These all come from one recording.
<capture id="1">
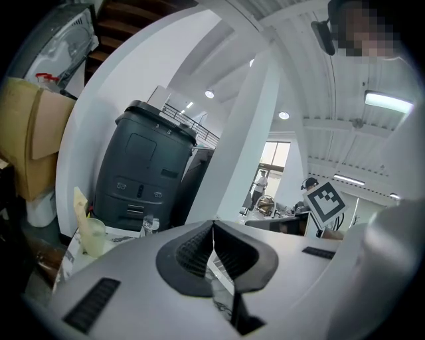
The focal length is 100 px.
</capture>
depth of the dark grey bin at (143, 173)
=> I'd estimate 20.6 inches.
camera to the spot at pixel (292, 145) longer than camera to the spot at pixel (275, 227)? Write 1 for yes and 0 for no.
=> 1
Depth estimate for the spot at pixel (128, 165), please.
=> Its depth is about 18.2 inches.
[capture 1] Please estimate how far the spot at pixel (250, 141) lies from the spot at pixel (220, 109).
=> About 245.5 inches.
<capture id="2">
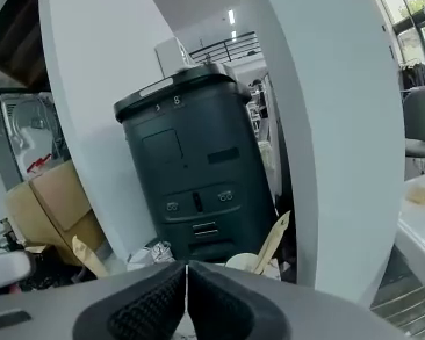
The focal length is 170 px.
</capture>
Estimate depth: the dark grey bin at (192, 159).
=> 25.8 inches, roughly.
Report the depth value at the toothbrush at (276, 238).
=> 9.8 inches from the camera.
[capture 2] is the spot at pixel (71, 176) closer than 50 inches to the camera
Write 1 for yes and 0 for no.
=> 1
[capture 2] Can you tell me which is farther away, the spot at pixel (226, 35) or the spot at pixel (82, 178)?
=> The spot at pixel (226, 35), I'd say.
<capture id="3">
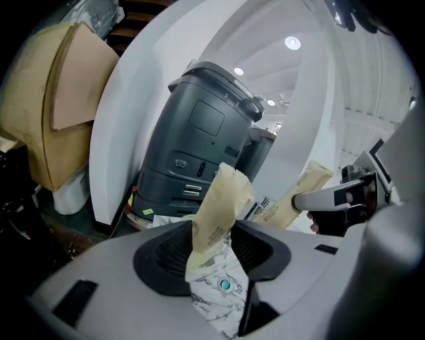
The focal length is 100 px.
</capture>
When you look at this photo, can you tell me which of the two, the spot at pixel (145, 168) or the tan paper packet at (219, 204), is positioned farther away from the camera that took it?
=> It's the spot at pixel (145, 168).
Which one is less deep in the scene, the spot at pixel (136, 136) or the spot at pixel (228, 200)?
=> That's the spot at pixel (228, 200).
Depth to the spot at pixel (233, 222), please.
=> Depth: 3.6 inches.
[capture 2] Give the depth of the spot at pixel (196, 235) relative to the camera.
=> That's 28.9 inches.
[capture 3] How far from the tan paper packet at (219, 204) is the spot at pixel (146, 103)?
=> Approximately 27.1 inches.
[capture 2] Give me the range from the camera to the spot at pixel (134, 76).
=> It's 45.3 inches away.
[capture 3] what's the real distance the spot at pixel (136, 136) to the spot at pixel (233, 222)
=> Estimated: 27.5 inches.
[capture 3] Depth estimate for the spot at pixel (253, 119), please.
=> Depth: 22.8 inches.
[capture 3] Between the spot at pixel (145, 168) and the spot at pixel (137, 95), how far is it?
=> Looks like 13.5 inches.
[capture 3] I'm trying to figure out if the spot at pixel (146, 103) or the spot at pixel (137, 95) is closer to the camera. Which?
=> It's the spot at pixel (137, 95).
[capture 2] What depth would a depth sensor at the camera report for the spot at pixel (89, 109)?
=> The depth is 27.5 inches.
